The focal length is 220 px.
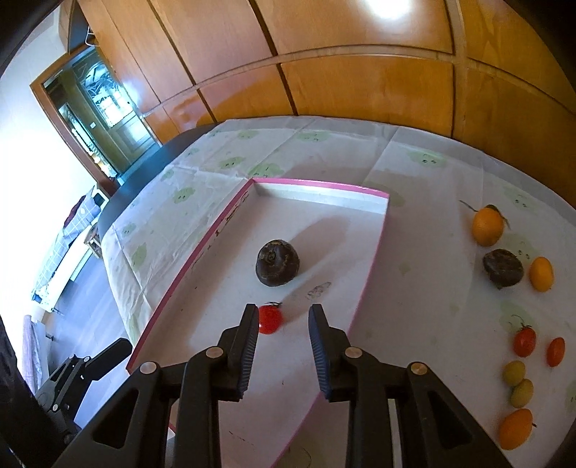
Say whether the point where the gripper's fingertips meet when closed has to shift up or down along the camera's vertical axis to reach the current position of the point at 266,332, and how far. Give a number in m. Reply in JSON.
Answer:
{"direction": "down", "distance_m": 0.035}

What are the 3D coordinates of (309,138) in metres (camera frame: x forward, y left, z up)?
(0.369, -0.047, 0.209)

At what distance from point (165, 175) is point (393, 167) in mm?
548

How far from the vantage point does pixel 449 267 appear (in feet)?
0.56

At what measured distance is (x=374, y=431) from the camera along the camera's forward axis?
0.04 meters

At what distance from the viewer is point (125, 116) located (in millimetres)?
2676

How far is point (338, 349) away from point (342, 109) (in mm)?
477

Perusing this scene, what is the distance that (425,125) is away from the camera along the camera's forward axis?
301mm

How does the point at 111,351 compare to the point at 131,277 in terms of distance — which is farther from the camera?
the point at 131,277

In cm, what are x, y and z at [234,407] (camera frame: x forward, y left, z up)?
(15.8, 4.4, -13.8)

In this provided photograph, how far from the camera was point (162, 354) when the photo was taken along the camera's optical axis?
0.21 m

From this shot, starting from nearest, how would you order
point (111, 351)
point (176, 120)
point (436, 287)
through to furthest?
point (111, 351), point (436, 287), point (176, 120)

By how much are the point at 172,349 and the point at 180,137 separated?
32.17 inches

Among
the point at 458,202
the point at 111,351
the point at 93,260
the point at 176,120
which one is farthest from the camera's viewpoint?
the point at 93,260

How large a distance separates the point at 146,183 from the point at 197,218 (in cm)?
38.3

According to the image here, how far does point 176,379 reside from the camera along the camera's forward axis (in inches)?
2.52

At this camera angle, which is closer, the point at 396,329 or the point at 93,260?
the point at 396,329

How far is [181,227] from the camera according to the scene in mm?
338

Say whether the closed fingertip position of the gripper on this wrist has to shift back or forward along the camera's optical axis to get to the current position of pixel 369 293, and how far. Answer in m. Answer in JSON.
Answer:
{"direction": "forward", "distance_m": 0.057}

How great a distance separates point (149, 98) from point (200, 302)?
1.16 meters

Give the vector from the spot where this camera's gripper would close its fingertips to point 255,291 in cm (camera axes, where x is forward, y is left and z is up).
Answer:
(9.3, 3.0, -0.4)

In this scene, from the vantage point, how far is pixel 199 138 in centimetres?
61.2

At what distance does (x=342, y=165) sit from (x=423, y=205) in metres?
0.13

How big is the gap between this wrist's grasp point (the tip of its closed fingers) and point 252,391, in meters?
0.10

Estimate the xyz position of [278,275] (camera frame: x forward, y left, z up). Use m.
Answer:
(0.199, 0.005, -0.021)

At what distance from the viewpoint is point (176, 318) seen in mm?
232

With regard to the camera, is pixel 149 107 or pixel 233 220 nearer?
pixel 233 220
